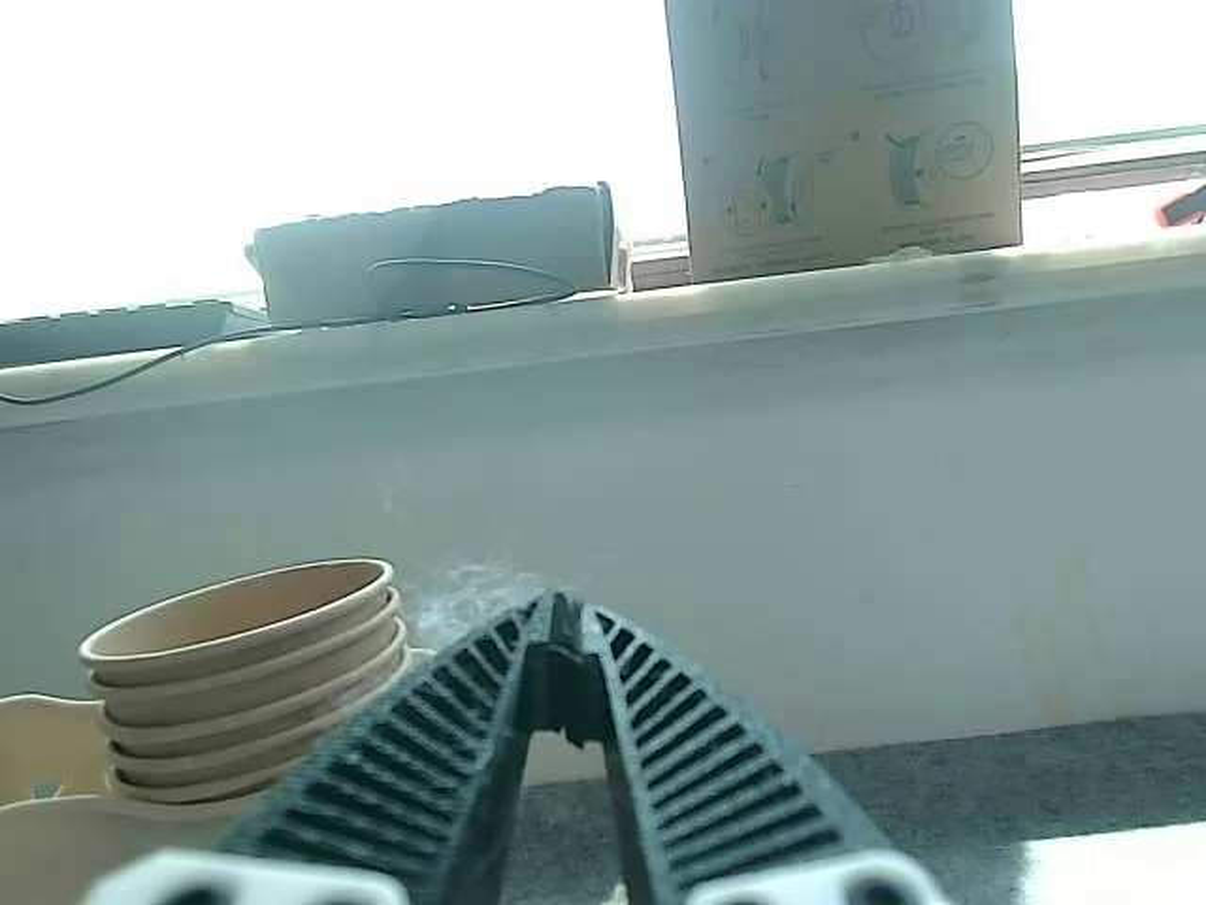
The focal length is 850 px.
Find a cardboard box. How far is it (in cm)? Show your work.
Location: (839, 123)
Endpoints: (680, 142), (1016, 108)
Size in the image = sqrt((1016 - 680)^2 + (142 - 108)^2) = 338 px
Actual size: about 17.9 cm
Distance = focal length * actual size / size in the image = 850 * 17.9 / 338 = 45.0 cm
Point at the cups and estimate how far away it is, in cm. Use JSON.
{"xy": [245, 651], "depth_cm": 18.5}
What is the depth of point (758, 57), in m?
0.464
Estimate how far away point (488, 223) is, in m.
0.442
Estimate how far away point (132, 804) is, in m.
0.185
